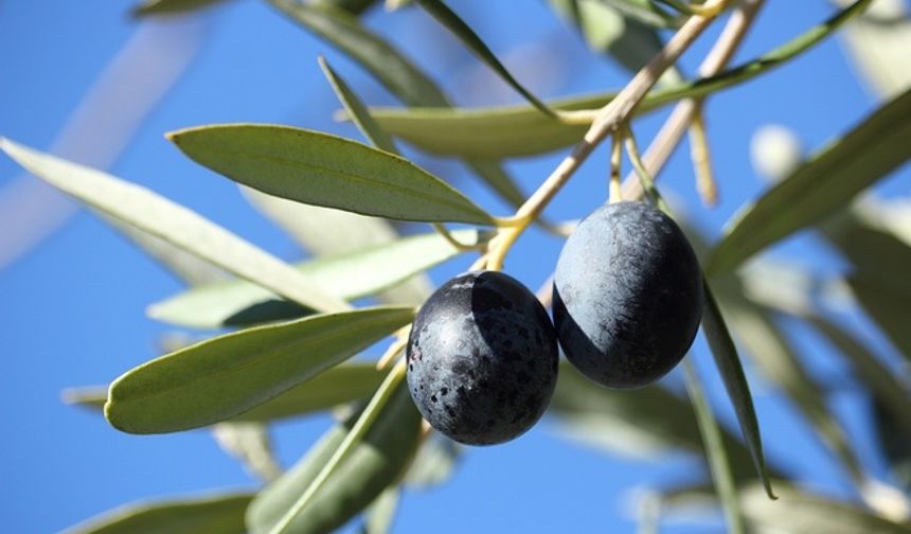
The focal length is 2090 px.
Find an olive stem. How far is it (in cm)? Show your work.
Location: (702, 158)
Edge pixels: (696, 103), (709, 207)
Size in the image = sqrt((709 - 696)**2 + (207 - 103)**2) = 105 px
True size ~ 1.2 cm
Distance = focal length * true size / size in the image = 2090 * 1.2 / 105 = 23.9 cm
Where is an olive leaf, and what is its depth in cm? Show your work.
Location: (322, 271)
Edge pixels: (150, 316), (481, 236)
Size in the image = sqrt((481 - 150)**2 + (316 - 236)**2) = 341 px
True size ~ 4.0 cm
Distance = focal length * true size / size in the image = 2090 * 4.0 / 341 = 24.5 cm
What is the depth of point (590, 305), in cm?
19.9
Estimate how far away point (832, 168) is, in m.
0.242
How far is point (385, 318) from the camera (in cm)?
22.0
